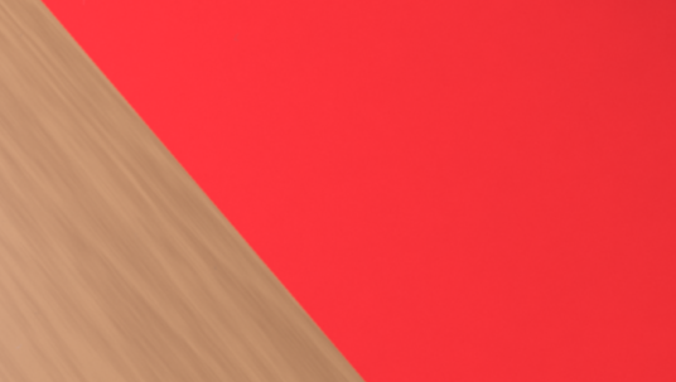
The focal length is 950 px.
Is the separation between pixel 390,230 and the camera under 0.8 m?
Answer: Yes
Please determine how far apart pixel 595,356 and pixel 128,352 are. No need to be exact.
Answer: 0.23 m
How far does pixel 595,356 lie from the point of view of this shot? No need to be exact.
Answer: 0.48 m
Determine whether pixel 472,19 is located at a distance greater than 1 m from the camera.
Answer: No
